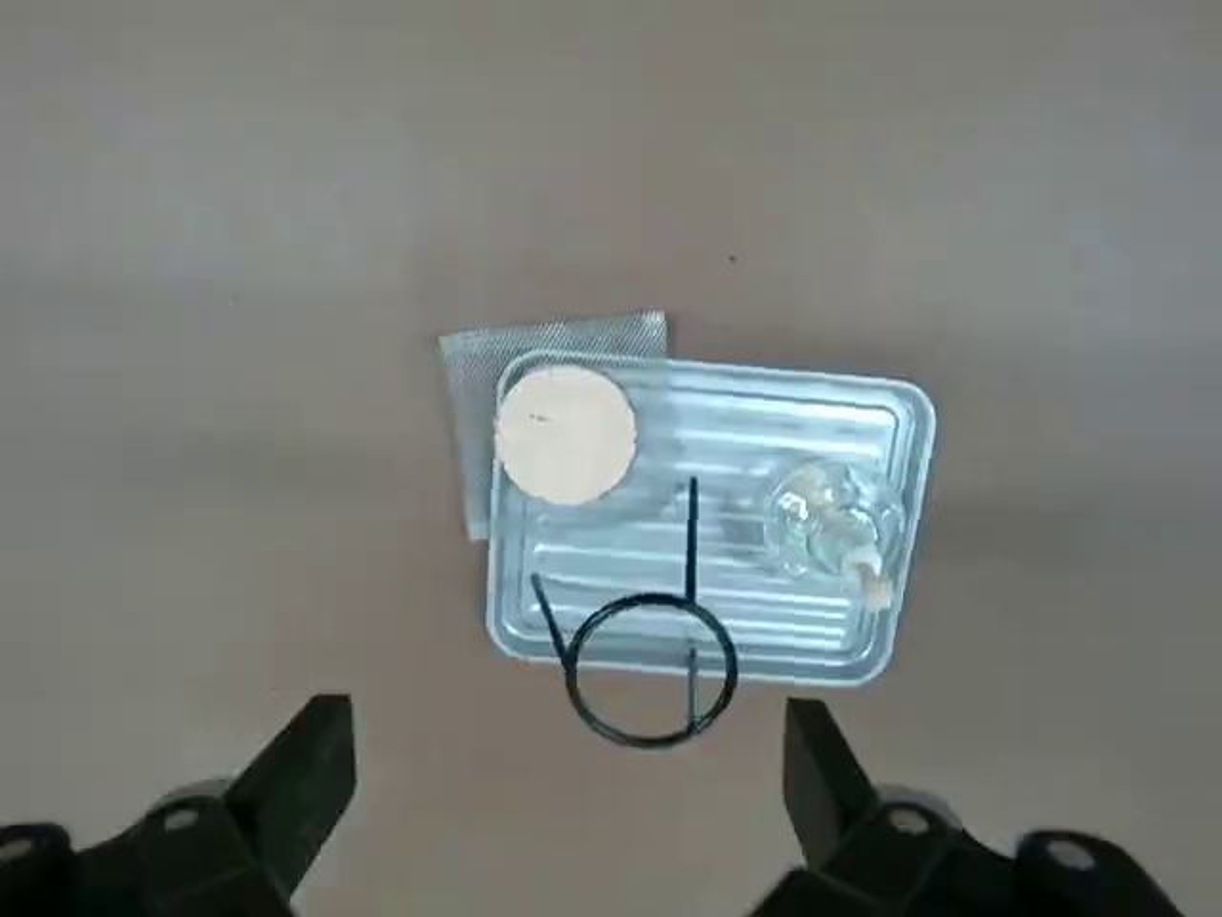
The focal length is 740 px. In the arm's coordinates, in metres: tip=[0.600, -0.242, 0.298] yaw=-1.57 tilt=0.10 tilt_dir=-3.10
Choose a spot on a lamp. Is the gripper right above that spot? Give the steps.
Lamp: at (825, 526)
Going straight down, the gripper lands at: (606, 444)
Error right in the image ≈ 0.135 m
Error up in the image ≈ -0.054 m
Image right, in the arm's axes = (cos(yaw), sin(yaw)) = (cos(-1.57), sin(-1.57)) = (0.001, -1.000)
Image up, in the arm's axes = (-sin(yaw), cos(yaw)) = (1.000, 0.001)
Move = error right × image right + error up × image up = 0.135 × (0.001, -1.000) + (-0.054) × (1.000, 0.001) = (-0.054, -0.135) m
Goal = tip + move = (0.600, -0.242) + (-0.054, -0.135) = (0.546, -0.377) m
Length of the move = √((-0.054)² + (-0.135)²) = 0.145 m
Lined up (within 0.02 m)? 0.145 ≥ 0.02, so no
